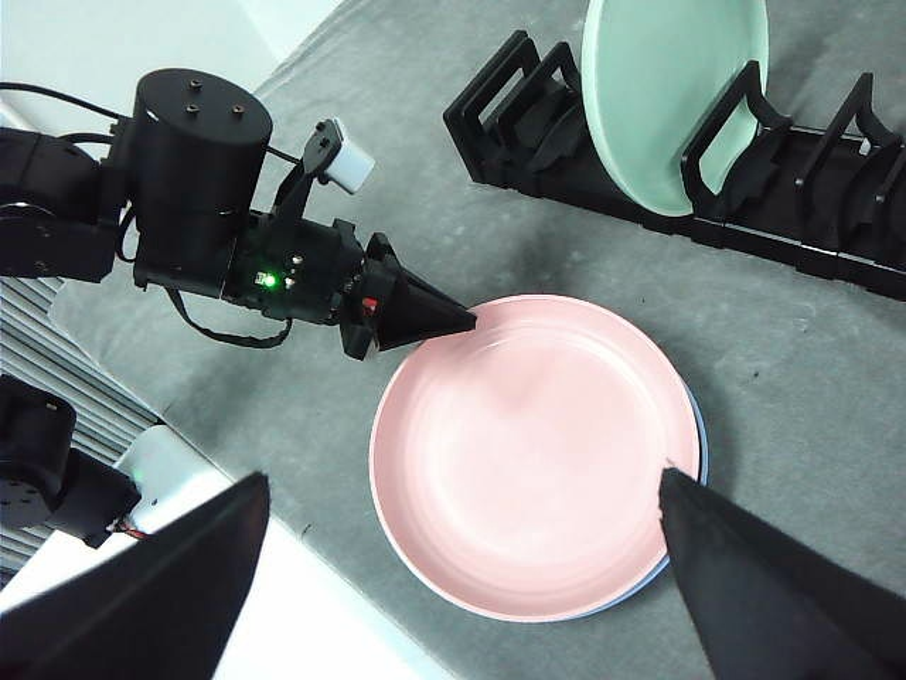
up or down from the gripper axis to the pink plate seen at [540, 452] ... down
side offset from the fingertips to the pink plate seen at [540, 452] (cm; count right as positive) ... 5
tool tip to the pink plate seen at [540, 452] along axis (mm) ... 267
